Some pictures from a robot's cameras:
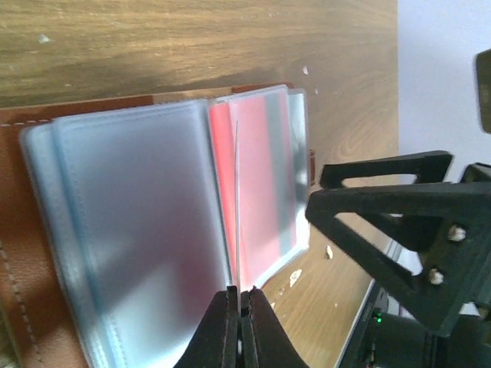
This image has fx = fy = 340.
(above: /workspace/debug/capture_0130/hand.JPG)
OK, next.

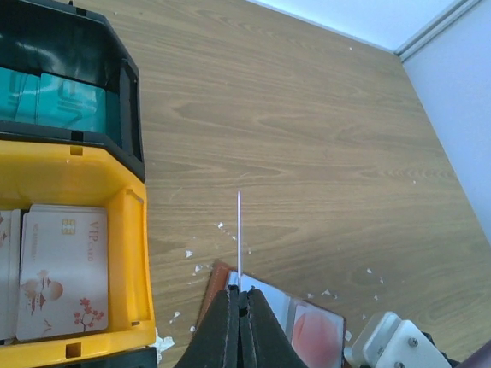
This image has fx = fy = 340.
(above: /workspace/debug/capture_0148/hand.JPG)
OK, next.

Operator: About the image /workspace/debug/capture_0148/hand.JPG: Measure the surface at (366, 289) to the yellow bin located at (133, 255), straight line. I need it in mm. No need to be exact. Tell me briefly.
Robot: 285 mm or so.
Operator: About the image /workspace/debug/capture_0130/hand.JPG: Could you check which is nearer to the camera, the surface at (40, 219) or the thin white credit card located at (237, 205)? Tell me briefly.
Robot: The surface at (40, 219), it seems.
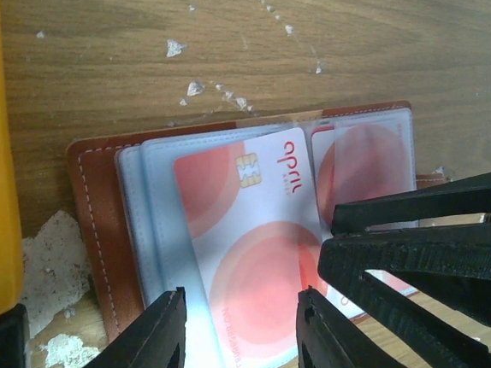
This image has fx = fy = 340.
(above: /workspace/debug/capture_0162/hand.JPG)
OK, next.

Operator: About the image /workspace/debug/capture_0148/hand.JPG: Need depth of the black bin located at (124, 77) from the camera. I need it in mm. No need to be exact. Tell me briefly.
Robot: Around 290 mm.
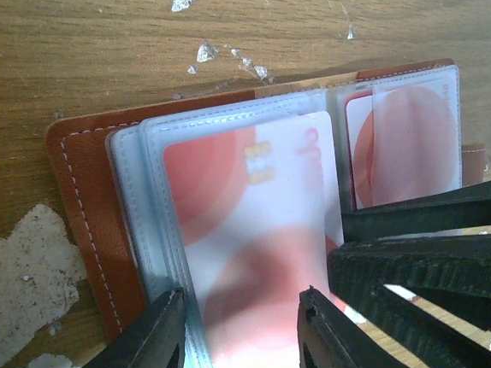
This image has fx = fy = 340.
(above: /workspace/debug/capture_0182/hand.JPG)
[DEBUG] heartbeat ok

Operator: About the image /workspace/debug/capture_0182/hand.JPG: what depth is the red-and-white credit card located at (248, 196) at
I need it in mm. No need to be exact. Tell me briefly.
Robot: Close to 96 mm.
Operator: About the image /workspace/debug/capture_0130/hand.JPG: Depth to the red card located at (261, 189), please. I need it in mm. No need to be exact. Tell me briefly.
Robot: Close to 156 mm.
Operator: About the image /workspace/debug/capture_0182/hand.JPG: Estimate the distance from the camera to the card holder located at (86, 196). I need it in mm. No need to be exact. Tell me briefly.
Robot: 83 mm, roughly.
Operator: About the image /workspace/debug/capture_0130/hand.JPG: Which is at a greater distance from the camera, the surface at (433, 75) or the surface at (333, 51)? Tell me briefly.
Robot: The surface at (433, 75) is deeper.
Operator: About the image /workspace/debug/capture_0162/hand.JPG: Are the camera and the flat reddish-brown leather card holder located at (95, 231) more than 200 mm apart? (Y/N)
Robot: N
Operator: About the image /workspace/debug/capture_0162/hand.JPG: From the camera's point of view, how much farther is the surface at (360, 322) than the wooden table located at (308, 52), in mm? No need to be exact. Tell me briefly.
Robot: Roughly 24 mm farther from the camera.
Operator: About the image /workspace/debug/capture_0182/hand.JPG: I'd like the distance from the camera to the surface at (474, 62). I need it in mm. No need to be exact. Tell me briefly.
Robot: Maybe 165 mm.
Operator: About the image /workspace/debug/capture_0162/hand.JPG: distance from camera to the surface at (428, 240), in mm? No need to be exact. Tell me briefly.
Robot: Looks like 98 mm.
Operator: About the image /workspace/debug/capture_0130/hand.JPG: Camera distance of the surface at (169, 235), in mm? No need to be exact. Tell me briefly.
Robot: The camera is 113 mm from the surface at (169, 235).
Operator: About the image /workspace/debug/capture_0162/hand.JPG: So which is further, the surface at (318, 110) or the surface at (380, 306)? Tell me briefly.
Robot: The surface at (318, 110), I'd say.
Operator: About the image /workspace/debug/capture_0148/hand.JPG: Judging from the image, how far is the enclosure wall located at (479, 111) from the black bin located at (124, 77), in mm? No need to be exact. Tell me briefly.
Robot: About 675 mm, straight-line.
